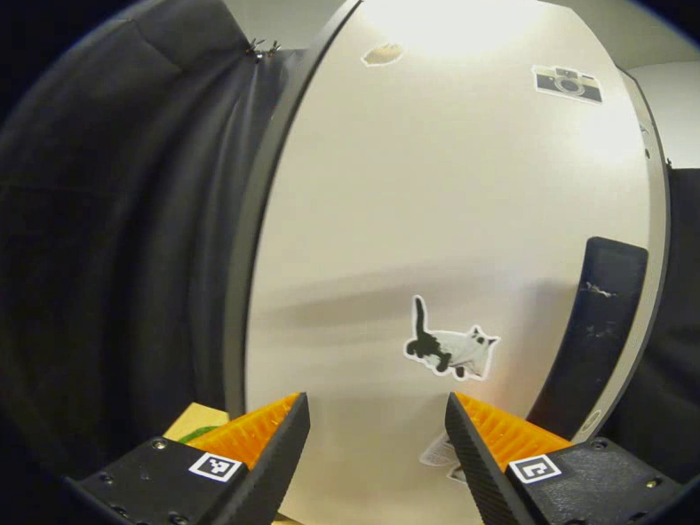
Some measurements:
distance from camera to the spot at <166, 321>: 25.2 in
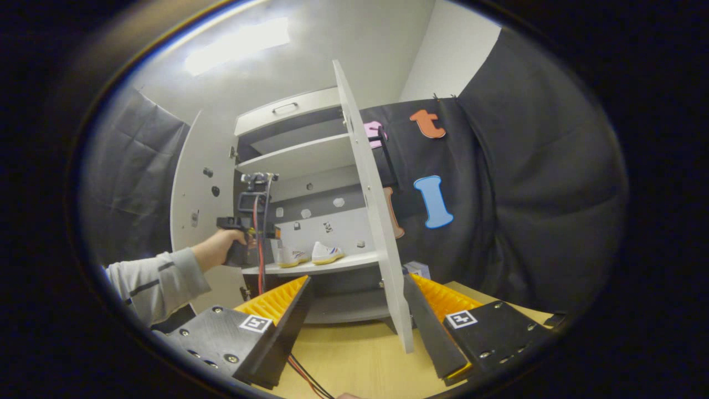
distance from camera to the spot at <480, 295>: 20.2 in
